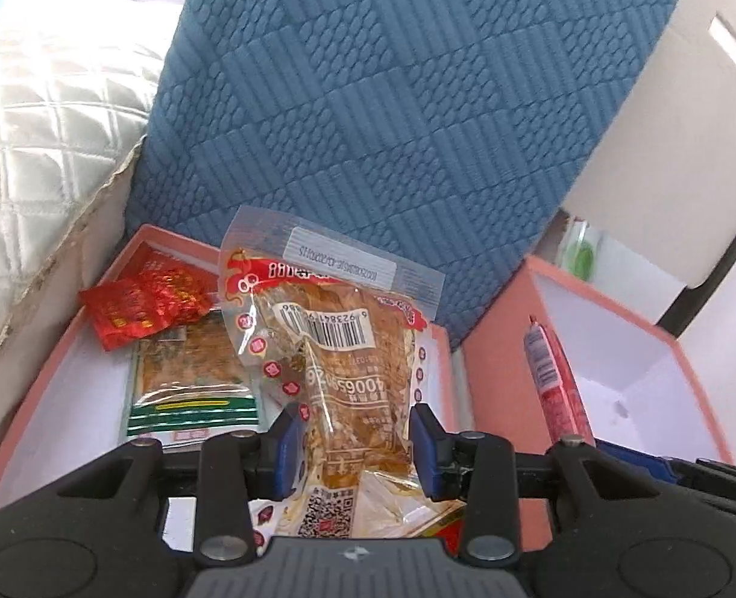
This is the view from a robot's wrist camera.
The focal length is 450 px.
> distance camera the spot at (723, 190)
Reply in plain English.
The distance between the lens and the spot at (723, 190) is 0.425 m.
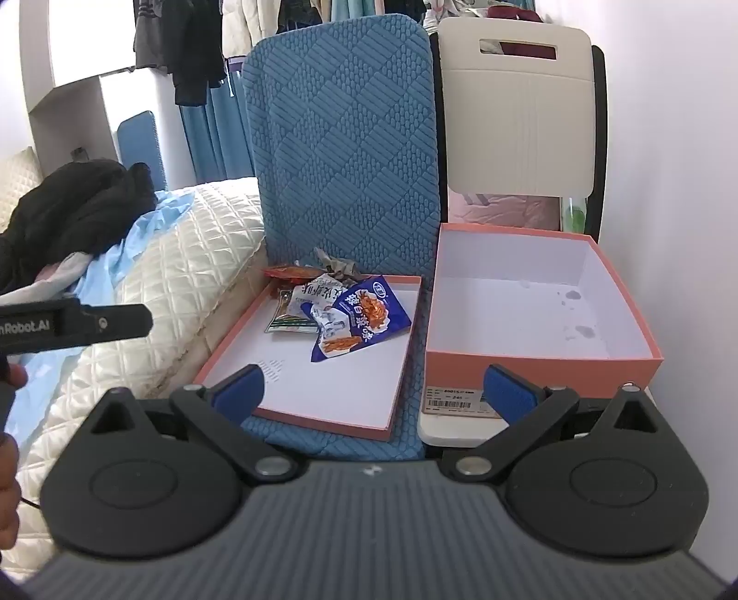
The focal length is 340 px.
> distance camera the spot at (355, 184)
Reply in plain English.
The distance between the lens and the spot at (355, 184) is 0.631 m.
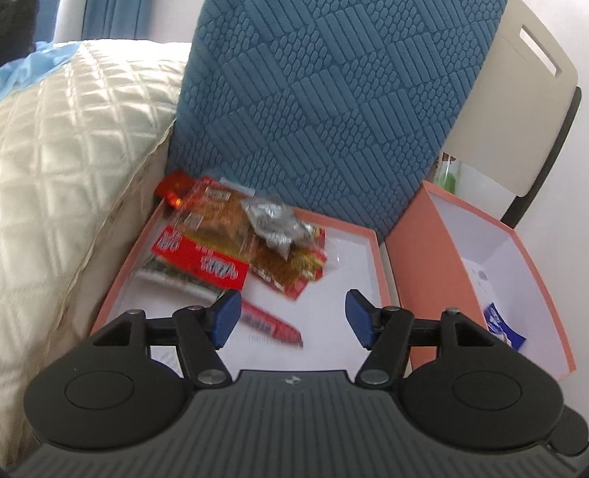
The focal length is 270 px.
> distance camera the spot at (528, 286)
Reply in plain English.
The distance between the lens and the spot at (528, 286) is 0.416 m.
